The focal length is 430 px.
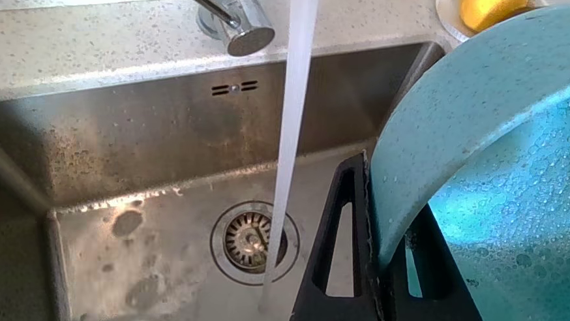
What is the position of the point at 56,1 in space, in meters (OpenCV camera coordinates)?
(-0.216, -0.150, 0.440)

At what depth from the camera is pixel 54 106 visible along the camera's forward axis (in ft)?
1.38

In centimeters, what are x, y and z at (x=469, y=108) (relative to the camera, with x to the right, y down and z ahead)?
(3.8, -1.1, 8.5)

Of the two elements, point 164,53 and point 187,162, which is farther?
point 187,162

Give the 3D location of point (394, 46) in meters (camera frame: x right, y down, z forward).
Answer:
(0.134, -0.137, 0.515)

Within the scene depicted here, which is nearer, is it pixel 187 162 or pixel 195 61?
pixel 195 61

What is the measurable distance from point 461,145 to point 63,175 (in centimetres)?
50.4

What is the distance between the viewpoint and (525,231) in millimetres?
161

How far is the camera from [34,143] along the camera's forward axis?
17.53 inches

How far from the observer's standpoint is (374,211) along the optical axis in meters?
0.10

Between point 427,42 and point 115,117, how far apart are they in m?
0.37

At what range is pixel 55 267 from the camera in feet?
1.74

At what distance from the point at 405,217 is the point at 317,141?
541 mm

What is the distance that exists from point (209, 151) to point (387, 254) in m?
0.48

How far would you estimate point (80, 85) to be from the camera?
0.42 meters

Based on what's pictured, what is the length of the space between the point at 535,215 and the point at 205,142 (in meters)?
0.43

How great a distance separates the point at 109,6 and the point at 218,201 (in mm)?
277

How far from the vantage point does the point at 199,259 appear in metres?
0.58

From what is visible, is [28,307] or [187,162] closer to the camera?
[28,307]

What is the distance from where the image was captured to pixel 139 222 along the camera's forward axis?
0.58 m

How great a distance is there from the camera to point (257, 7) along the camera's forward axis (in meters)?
0.39
